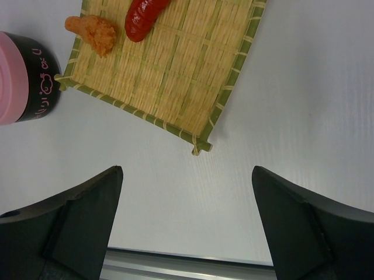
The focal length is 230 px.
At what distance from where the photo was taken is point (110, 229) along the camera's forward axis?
0.421 feet

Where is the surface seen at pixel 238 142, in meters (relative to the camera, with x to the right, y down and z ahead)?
(0.054, 0.000, 0.253)

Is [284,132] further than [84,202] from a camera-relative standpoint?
Yes

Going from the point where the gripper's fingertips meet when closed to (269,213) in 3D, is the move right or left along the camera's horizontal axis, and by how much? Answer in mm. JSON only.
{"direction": "right", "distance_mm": 44}

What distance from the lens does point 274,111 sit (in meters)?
0.232

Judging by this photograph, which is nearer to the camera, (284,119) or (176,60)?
(284,119)

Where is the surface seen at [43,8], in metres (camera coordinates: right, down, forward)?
(-0.199, -0.184, 0.310)

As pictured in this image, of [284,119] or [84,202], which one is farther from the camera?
[284,119]

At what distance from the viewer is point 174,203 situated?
0.301 m

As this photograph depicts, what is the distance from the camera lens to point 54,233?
2.98 inches

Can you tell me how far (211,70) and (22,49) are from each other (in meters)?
0.228

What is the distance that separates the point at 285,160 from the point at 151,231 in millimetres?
208

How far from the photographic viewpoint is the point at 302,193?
0.322 feet

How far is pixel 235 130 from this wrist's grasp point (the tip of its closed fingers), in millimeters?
119

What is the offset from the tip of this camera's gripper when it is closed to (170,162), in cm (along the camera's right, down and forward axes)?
(-2.2, 0.5, 14.0)

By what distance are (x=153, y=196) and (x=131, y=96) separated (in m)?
0.135

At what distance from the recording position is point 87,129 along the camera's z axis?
329mm

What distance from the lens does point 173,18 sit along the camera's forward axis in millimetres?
245

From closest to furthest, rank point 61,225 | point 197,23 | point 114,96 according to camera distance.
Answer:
point 61,225 → point 197,23 → point 114,96

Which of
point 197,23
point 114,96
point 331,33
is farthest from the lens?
point 114,96

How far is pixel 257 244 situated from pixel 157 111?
7.78 inches

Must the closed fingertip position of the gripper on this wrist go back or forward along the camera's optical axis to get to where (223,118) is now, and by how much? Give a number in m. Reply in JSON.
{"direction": "forward", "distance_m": 0.104}

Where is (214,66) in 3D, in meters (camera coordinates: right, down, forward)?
(0.026, -0.079, 0.238)

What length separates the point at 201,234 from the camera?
0.972ft

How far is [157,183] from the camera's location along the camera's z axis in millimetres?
304

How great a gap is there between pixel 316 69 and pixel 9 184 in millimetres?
531

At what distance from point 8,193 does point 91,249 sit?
1.490 feet
